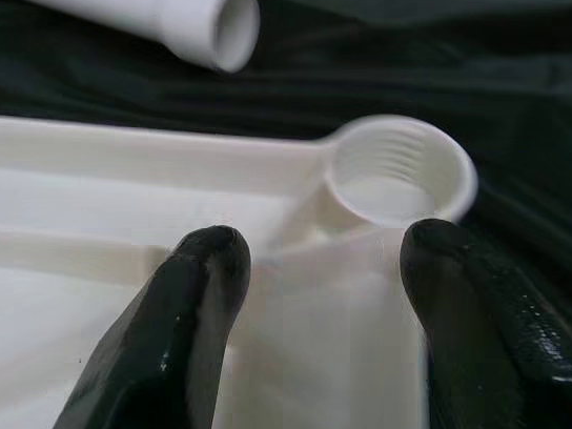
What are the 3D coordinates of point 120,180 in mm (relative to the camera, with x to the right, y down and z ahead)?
(-63, -13, 162)

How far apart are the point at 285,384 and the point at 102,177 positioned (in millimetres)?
105

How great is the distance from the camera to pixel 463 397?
0.067 m

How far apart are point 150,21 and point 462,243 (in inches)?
7.72

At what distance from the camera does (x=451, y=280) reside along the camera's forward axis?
75 mm

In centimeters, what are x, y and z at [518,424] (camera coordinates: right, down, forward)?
(3.1, 2.8, 5.7)

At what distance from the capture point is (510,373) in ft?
0.187

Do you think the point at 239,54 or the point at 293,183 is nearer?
the point at 293,183

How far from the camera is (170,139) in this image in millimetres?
153

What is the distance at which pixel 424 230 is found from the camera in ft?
0.298

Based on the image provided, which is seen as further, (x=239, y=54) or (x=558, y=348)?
(x=239, y=54)

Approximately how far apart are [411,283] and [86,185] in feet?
0.412

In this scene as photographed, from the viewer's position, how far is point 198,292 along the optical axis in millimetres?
68

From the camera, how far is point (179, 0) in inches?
8.10

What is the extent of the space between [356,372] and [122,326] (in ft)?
0.224

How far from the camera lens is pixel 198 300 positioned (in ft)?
0.217

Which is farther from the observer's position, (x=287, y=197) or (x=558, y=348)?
(x=287, y=197)

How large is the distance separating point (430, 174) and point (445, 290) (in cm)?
7.6

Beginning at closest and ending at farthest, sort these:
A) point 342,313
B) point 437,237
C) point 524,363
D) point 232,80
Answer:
point 524,363 < point 437,237 < point 342,313 < point 232,80

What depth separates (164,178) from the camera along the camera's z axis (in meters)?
0.160

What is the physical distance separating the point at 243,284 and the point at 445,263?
0.141 feet

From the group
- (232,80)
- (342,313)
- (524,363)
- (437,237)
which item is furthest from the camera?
(232,80)

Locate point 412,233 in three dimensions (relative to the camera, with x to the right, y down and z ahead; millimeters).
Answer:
(28, 4, 93)
